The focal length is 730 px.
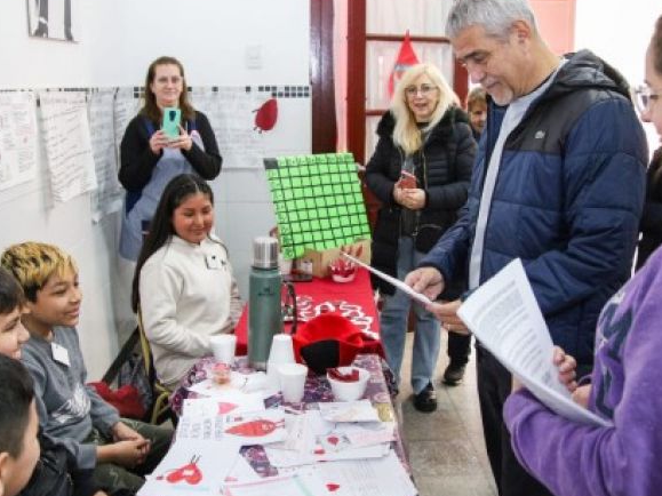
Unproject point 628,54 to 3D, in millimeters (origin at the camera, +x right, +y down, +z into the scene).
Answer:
(3022, -1970, 7439)

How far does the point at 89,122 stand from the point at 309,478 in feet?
8.31

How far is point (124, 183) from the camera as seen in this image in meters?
3.54

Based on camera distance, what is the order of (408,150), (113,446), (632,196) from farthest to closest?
(408,150) → (113,446) → (632,196)

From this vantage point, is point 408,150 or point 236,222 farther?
point 236,222

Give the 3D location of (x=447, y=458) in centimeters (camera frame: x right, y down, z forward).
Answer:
(49, 88, 306)

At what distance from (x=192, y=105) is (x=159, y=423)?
6.73 feet

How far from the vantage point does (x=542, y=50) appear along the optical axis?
177 cm

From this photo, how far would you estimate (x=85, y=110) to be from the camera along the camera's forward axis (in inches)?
132

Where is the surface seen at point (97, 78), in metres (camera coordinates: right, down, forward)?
(-1.17, -0.85, 3.67)

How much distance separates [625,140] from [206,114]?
310cm

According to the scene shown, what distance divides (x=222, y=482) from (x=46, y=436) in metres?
0.48

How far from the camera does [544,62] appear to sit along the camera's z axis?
178 centimetres

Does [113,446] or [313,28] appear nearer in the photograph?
[113,446]

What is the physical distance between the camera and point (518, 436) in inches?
41.7

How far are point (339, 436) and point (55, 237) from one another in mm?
1824

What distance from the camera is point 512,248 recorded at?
5.84 ft

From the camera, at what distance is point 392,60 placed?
4172 mm

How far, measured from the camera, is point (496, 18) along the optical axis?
1.72m

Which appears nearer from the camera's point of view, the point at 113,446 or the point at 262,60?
the point at 113,446

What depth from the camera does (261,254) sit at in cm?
200

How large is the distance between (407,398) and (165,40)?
246 centimetres

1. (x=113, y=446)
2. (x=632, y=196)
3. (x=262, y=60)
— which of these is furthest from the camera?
(x=262, y=60)
